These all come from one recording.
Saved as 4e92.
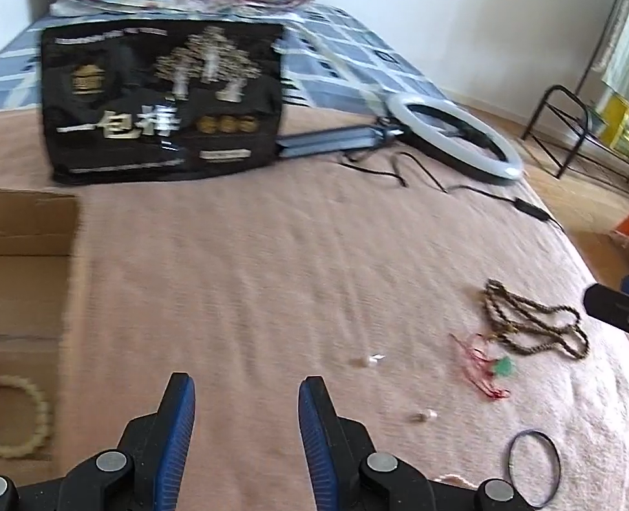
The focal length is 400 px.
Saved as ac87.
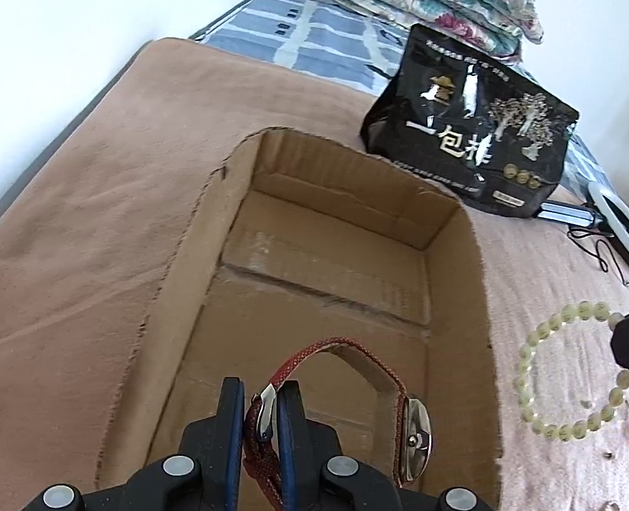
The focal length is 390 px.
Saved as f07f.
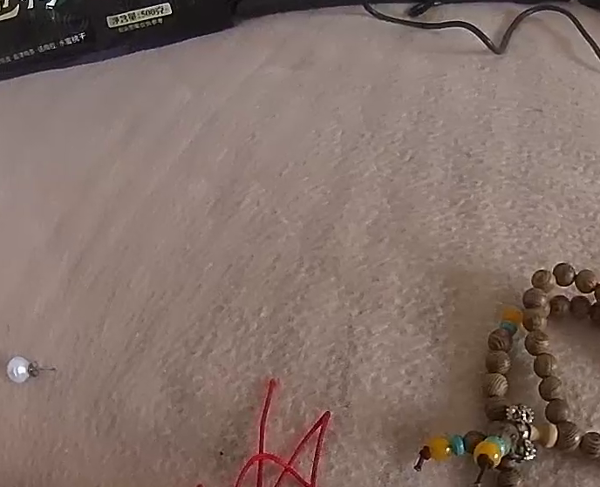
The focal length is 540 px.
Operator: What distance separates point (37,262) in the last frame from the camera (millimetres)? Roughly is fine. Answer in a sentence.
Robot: Measured from the camera, point (37,262) in the last frame is 193 millimetres away.
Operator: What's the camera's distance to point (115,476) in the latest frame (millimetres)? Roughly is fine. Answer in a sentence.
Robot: From where the picture was taken, point (115,476) in the latest frame is about 128 millimetres away.
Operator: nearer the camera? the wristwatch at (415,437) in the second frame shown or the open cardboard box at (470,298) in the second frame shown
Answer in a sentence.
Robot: For the wristwatch at (415,437) in the second frame shown versus the open cardboard box at (470,298) in the second frame shown, closer to the camera is the wristwatch.
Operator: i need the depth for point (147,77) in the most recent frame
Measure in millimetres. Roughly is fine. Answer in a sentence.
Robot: From the lens, point (147,77) in the most recent frame is about 282 millimetres away.
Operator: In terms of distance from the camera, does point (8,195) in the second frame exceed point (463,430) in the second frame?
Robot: yes
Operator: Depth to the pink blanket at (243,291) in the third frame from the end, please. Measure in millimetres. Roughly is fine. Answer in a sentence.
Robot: The camera's distance to the pink blanket at (243,291) in the third frame from the end comes out to 296 millimetres.
